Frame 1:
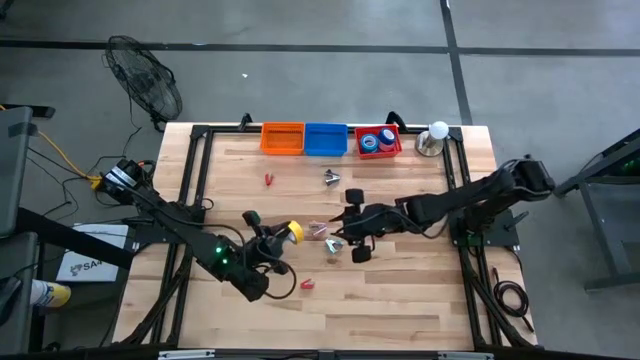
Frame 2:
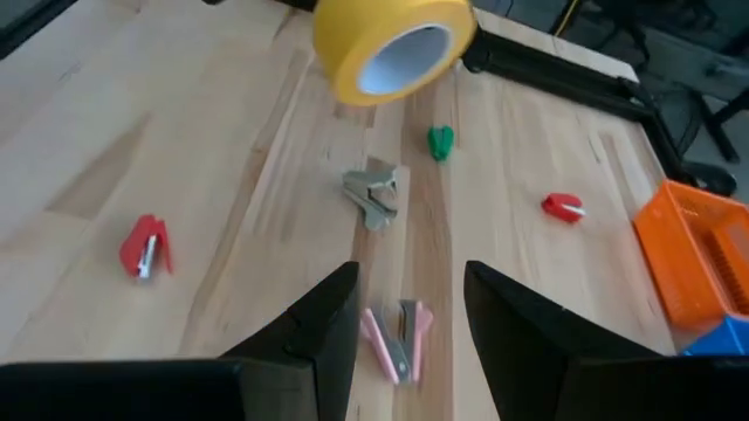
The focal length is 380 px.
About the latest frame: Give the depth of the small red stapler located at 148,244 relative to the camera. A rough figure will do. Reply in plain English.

Approximately 10in.

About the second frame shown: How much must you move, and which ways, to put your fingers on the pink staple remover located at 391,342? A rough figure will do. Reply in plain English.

You'd move 0in left, 5in down and 5in forward.

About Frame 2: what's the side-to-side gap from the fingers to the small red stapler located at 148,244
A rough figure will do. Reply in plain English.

Maybe 7in left.

